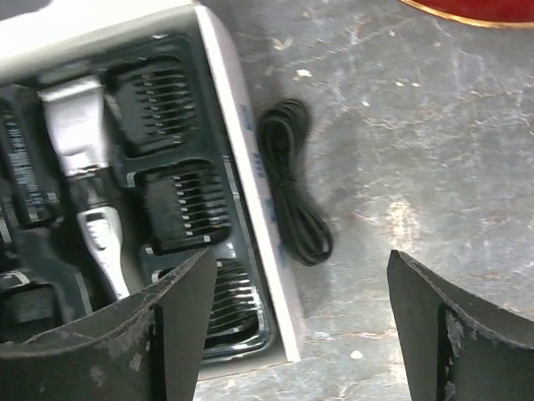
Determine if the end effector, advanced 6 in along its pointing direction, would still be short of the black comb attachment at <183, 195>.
No.

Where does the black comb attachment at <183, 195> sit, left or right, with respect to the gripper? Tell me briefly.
My answer: left.

